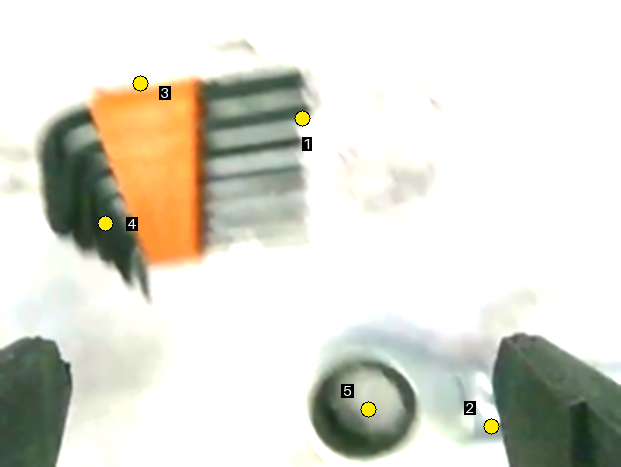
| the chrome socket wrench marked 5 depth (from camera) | 21.9 centimetres. |
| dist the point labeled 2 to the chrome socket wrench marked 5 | 3.3 centimetres. |
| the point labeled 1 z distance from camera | 21.8 centimetres. |
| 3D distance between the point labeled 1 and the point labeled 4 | 6.3 centimetres. |
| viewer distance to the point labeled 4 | 23.0 centimetres. |
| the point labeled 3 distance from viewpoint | 22.9 centimetres. |
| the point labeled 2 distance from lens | 21.1 centimetres. |
